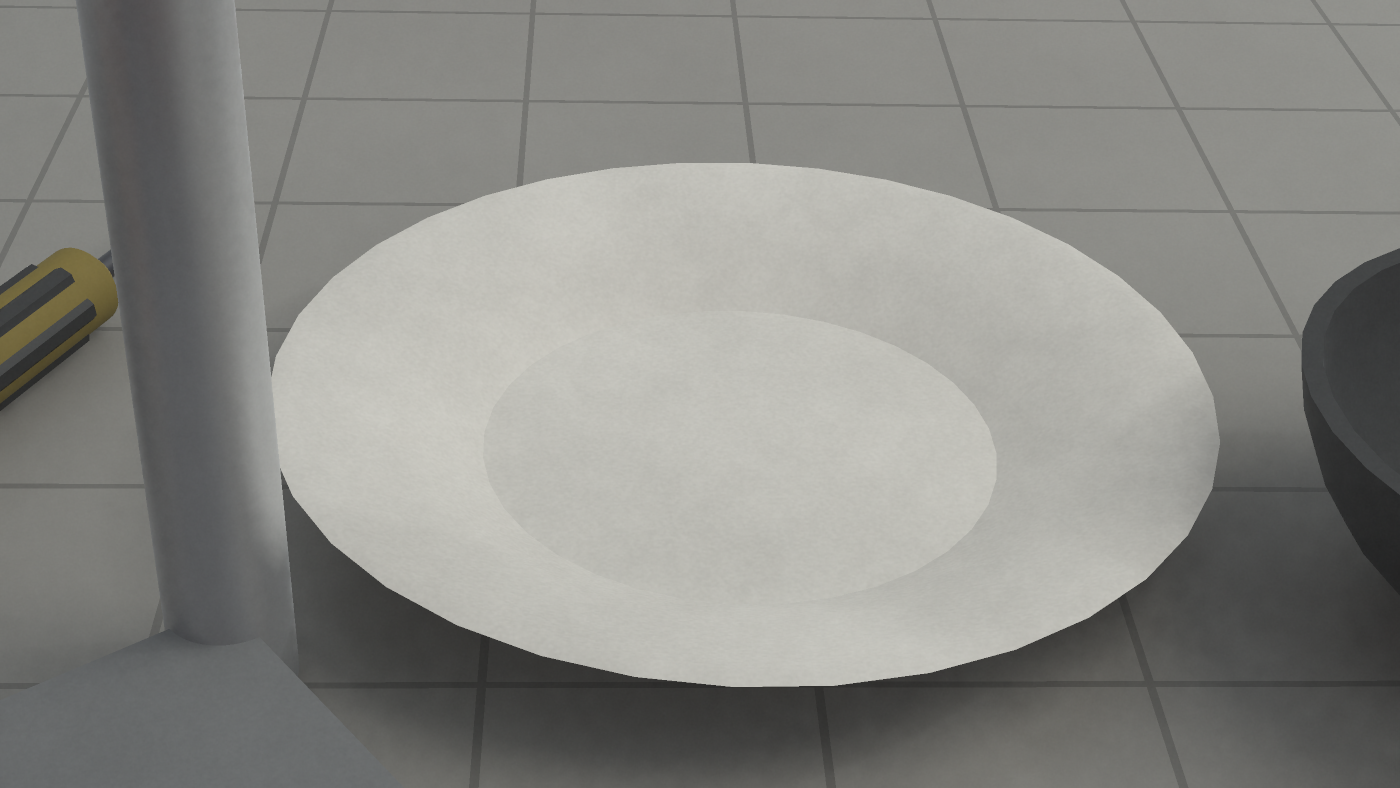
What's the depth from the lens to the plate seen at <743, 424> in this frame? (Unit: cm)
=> The camera's distance to the plate seen at <743, 424> comes out to 33 cm.
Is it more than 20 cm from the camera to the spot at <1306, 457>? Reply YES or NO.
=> YES.
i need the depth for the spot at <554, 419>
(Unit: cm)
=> The image puts the spot at <554, 419> at a depth of 33 cm.
